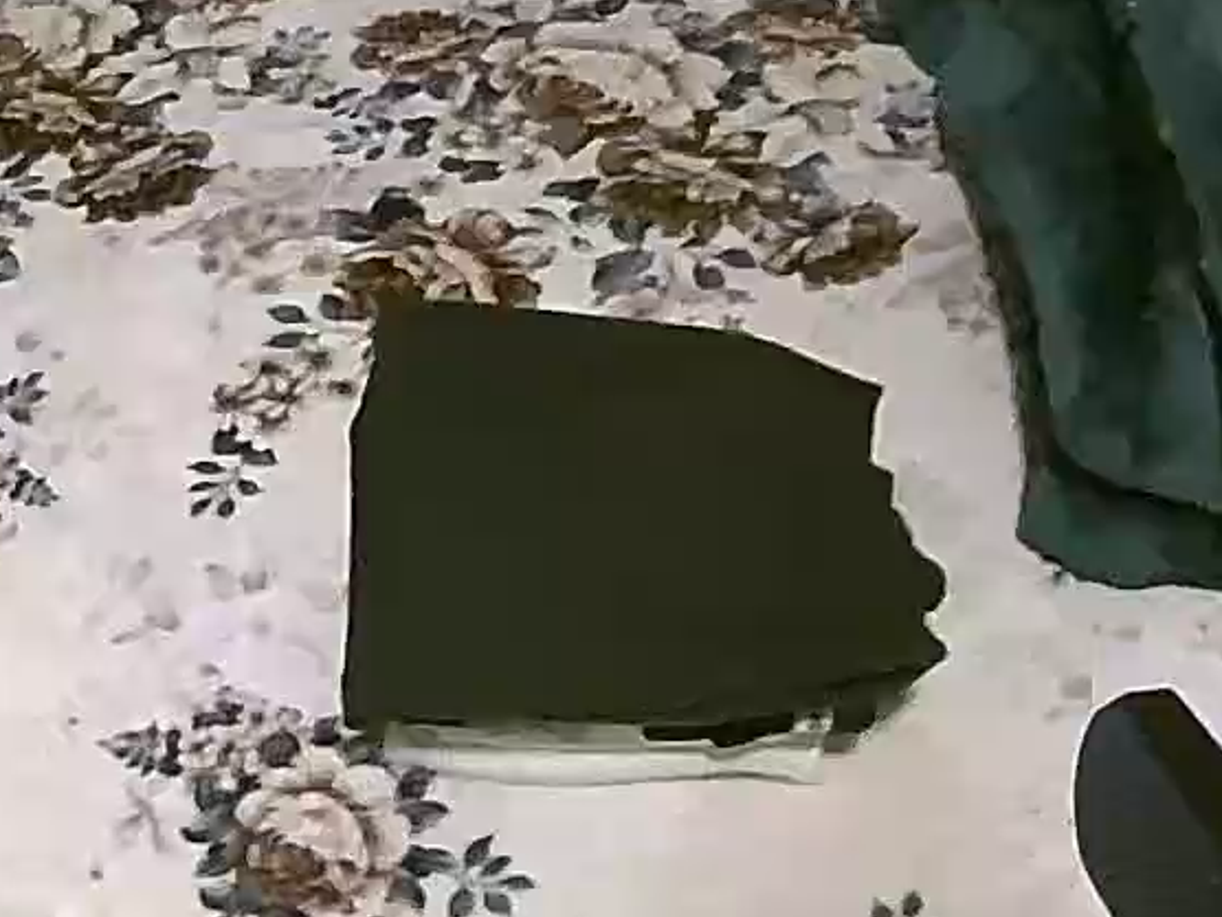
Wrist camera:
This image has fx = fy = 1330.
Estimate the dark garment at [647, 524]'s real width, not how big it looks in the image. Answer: 30.7 centimeters
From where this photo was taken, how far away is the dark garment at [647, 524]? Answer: Depth: 71.2 centimeters.
